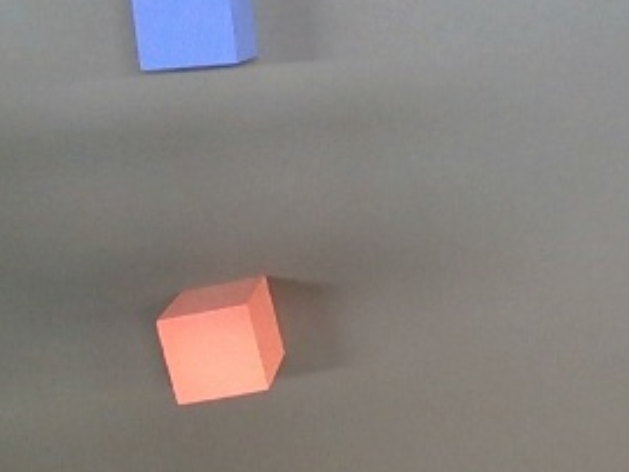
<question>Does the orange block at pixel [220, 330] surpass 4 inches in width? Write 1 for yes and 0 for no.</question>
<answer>0</answer>
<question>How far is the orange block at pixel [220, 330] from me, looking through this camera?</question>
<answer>22.8 inches, roughly.</answer>
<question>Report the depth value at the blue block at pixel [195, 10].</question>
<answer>It's roughly 21.0 inches from the lens.</answer>
